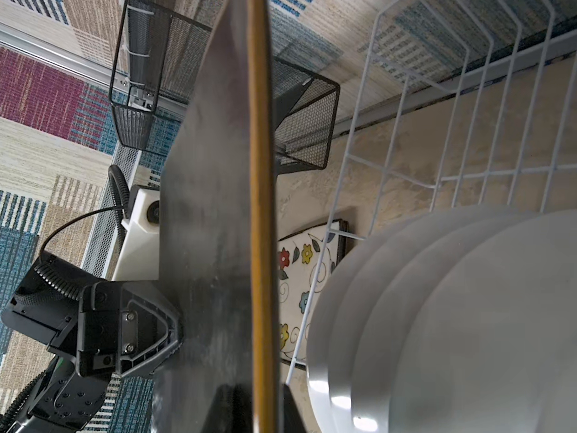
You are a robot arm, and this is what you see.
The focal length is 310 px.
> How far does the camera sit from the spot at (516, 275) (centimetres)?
~15.3 cm.
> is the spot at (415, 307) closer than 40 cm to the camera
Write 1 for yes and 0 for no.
1
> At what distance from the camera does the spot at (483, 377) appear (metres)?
~0.142 m.
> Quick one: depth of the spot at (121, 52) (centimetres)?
~59.3 cm.
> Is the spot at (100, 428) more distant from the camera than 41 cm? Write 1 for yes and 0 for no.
1
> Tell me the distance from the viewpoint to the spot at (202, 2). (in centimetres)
~42.3 cm.
